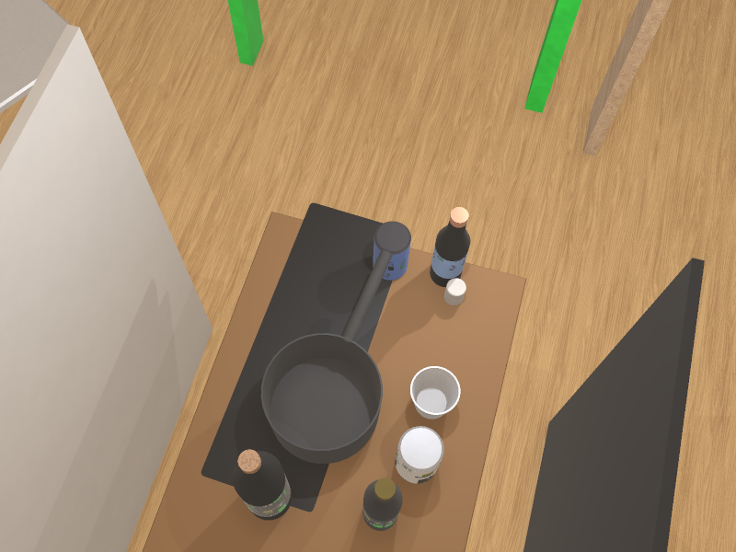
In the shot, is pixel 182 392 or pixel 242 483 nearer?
pixel 242 483

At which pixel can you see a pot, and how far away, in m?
(326, 388), 1.469 m

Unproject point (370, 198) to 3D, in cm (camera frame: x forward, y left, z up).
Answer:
(265.0, -0.7, 25.0)

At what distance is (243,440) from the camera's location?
4.700 ft

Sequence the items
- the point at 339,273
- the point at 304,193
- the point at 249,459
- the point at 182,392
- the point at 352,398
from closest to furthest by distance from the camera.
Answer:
the point at 249,459, the point at 352,398, the point at 339,273, the point at 182,392, the point at 304,193

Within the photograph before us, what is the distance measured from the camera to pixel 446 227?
1.412 metres

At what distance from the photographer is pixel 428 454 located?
4.322 feet

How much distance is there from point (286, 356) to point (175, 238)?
127.8cm

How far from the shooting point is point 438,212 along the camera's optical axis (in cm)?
263.2

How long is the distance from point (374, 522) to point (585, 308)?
1.404 meters

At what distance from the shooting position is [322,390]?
4.813 feet

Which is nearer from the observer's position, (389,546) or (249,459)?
(249,459)

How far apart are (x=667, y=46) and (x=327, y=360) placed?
6.780 ft

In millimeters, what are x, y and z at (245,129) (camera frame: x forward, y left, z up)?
(2751, 410, 490)

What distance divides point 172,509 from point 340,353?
386mm

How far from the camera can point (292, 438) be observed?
143.1cm

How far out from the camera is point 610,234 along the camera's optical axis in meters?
2.610

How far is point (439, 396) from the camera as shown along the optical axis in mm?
1466
